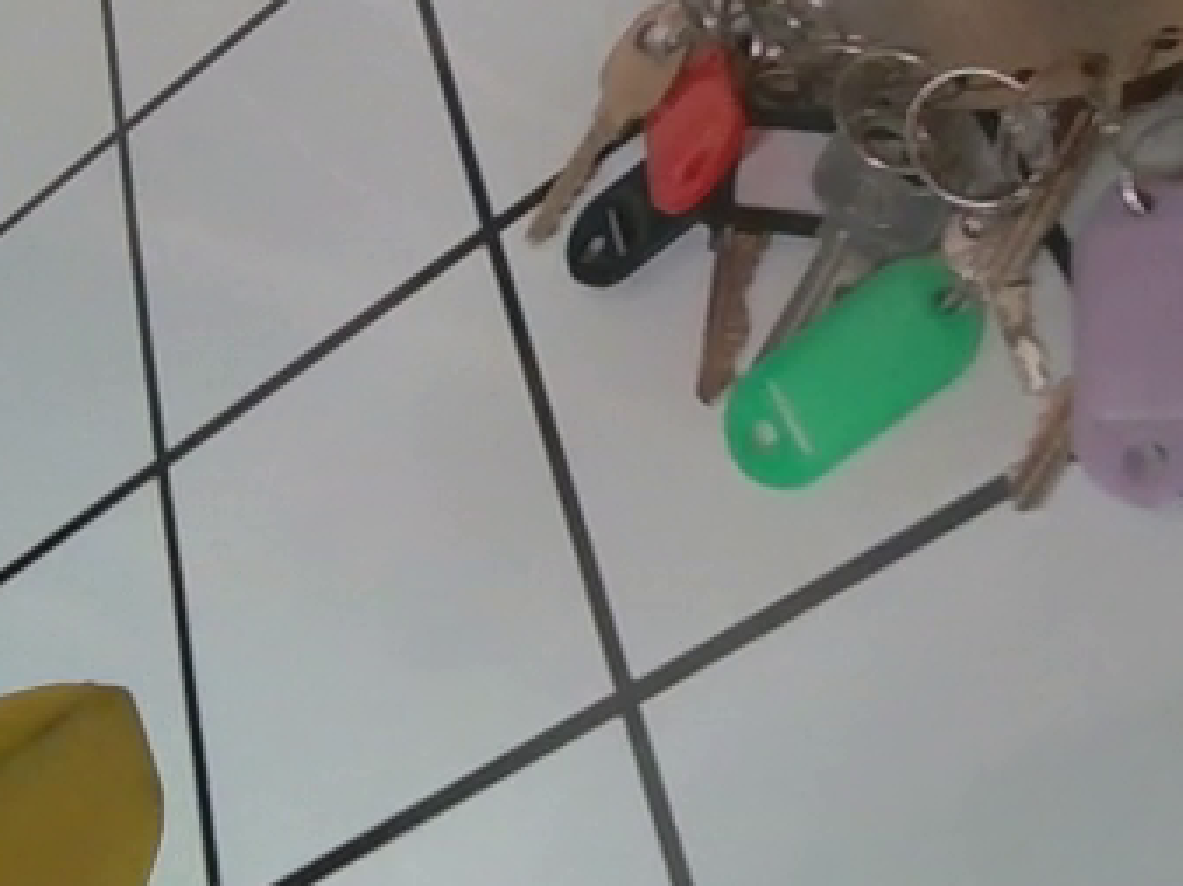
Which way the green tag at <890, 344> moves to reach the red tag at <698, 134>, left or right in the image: left.
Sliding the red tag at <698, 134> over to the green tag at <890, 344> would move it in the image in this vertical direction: down.
